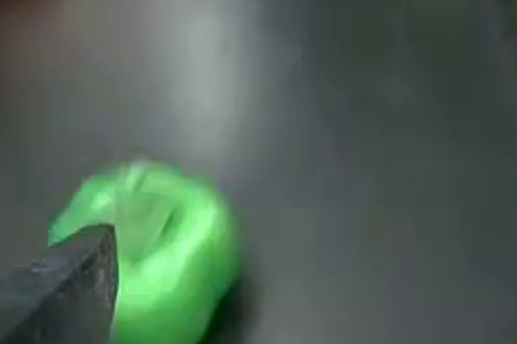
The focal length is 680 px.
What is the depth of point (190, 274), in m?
0.26
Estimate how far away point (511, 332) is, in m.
0.30
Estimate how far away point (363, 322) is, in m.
0.31
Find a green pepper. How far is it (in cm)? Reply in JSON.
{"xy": [163, 209], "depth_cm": 27.0}
